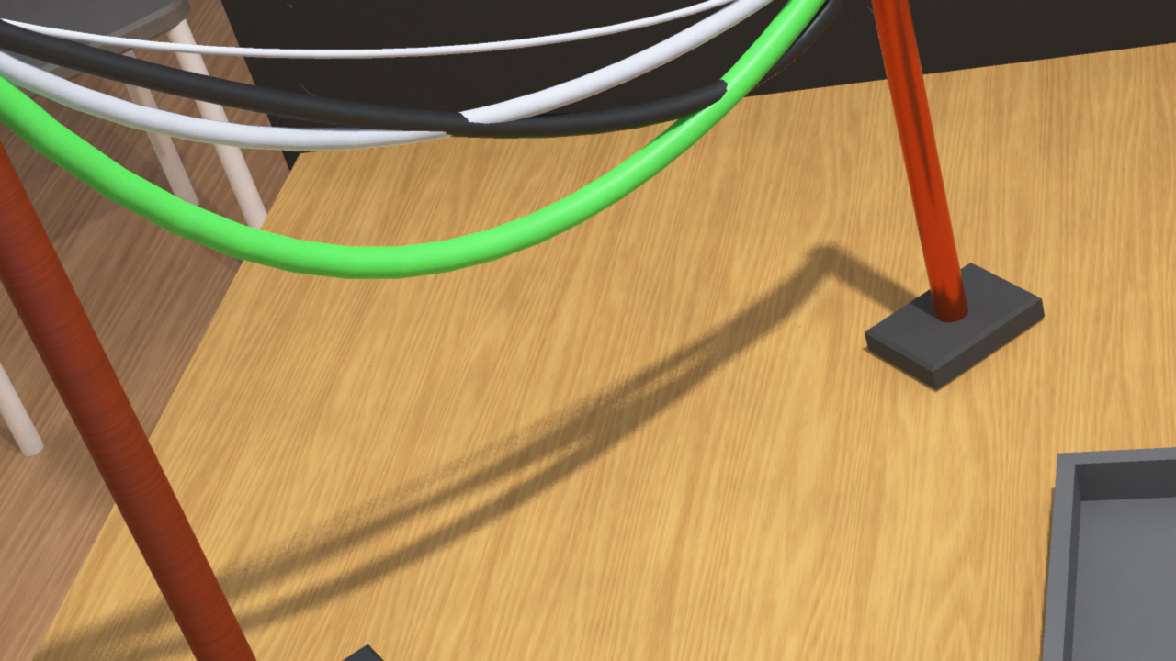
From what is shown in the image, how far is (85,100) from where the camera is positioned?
74.2 cm

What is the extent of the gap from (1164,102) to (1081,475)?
0.326 meters

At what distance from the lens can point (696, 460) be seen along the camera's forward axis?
102.0 centimetres

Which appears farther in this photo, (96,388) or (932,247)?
(932,247)

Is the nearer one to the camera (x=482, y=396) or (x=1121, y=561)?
(x=1121, y=561)

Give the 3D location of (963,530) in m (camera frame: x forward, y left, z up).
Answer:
(0.934, -0.165, -0.088)

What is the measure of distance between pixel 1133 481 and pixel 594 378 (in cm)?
29.7

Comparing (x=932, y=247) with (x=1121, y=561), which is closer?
(x=1121, y=561)

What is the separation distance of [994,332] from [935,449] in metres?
0.075

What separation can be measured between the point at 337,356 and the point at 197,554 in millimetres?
345

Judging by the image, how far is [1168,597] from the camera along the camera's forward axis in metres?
0.867

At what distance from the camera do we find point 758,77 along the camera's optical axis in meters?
0.904

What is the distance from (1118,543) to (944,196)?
0.618 ft

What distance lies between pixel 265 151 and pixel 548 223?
2344mm

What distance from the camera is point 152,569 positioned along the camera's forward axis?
32.80 inches

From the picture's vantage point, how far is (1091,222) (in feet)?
3.579

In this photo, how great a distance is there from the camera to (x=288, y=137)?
2.600 ft

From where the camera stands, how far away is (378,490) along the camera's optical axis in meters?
1.066

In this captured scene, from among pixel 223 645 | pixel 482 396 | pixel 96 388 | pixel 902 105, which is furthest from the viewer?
pixel 482 396

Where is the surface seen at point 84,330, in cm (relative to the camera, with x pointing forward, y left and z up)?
(77.0, 18.3, 0.0)

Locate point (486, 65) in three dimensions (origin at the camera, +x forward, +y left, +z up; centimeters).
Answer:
(130.5, 6.3, 16.3)

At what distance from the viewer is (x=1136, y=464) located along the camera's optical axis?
90.5 cm

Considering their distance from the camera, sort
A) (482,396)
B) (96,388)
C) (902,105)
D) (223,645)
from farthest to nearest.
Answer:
(482,396) → (902,105) → (223,645) → (96,388)
